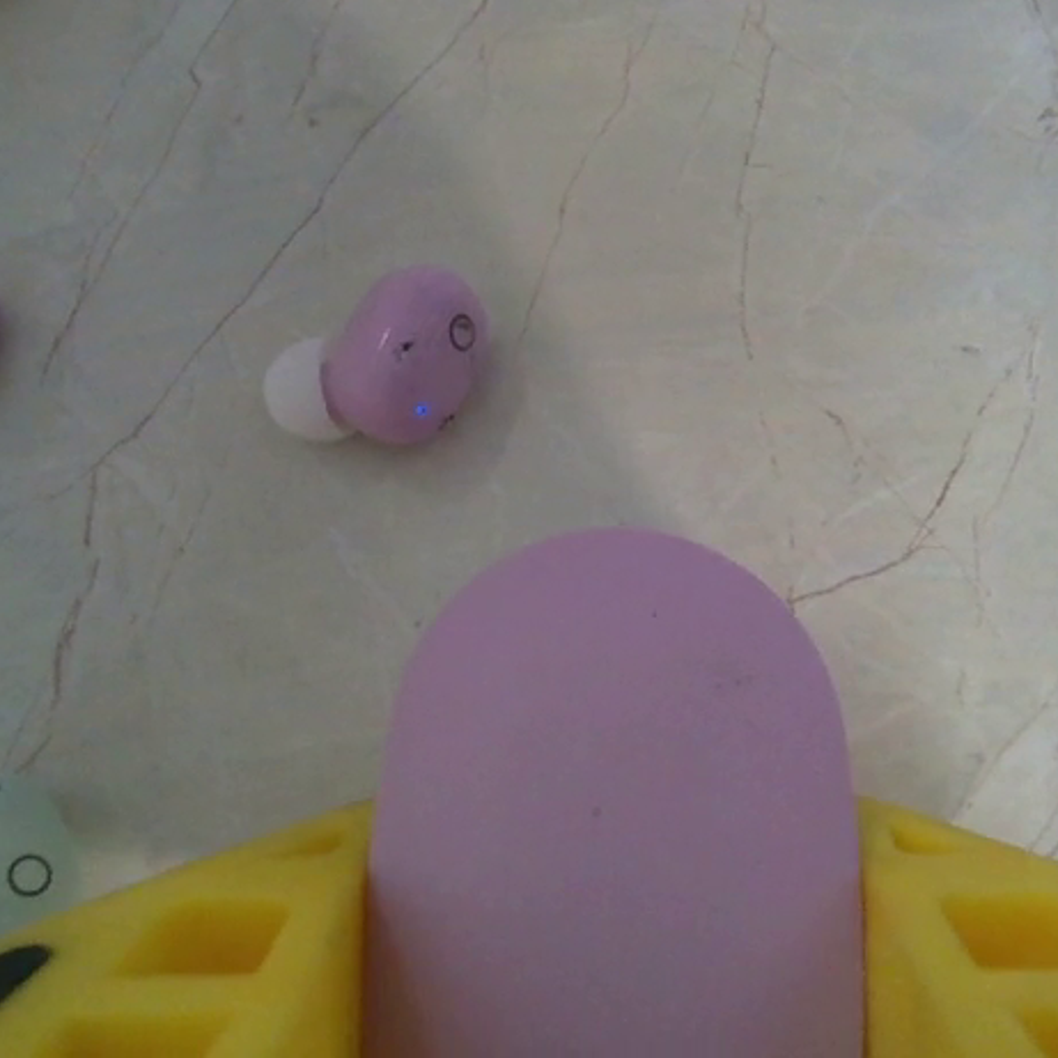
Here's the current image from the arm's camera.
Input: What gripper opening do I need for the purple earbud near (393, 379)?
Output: approximately 1.6 centimetres
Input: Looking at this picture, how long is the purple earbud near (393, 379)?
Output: approximately 2.6 centimetres
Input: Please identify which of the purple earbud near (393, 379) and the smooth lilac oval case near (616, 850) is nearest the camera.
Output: the smooth lilac oval case
